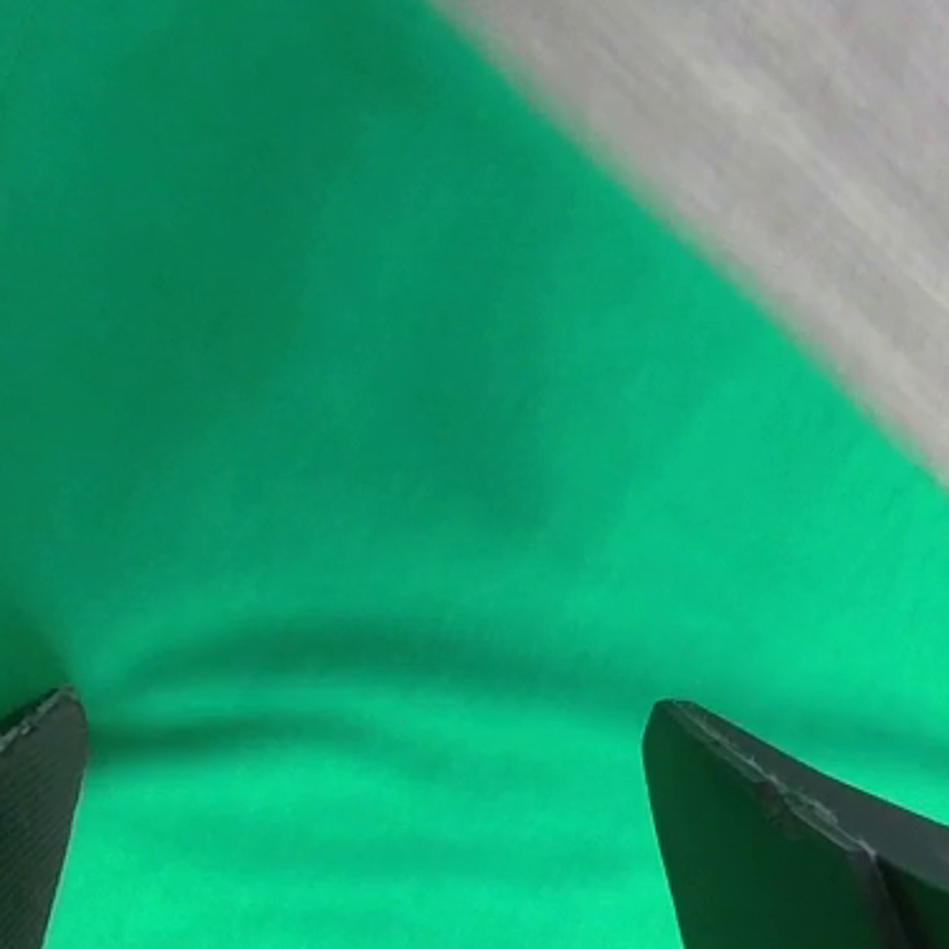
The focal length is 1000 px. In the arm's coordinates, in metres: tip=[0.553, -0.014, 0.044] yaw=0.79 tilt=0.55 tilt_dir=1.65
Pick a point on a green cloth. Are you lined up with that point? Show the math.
Green cloth: pixel (175, 347)
Spot straight below the gripper: (320, 634)
Offset right in the picture ≈ -0.020 m
Offset up in the picture ≈ 0.051 m
Picture right, in the arm's axes = (cos(yaw), sin(yaw)) = (cos(0.79), sin(0.79)) = (0.704, 0.710)
Picture up, in the arm's axes = (-sin(yaw), cos(yaw)) = (-0.710, 0.704)
Move = offset right × picture right + offset up × picture up = -0.020 × (0.704, 0.710) + 0.051 × (-0.710, 0.704) = (-0.050, 0.022) m
New position = tip + move = (0.553, -0.014) + (-0.050, 0.022) = (0.503, 0.008) m
Distance to move = √((-0.050)² + 0.022²) = 0.055 m
Lined up (within 0.02 m)? 0.055 ≥ 0.02, so no
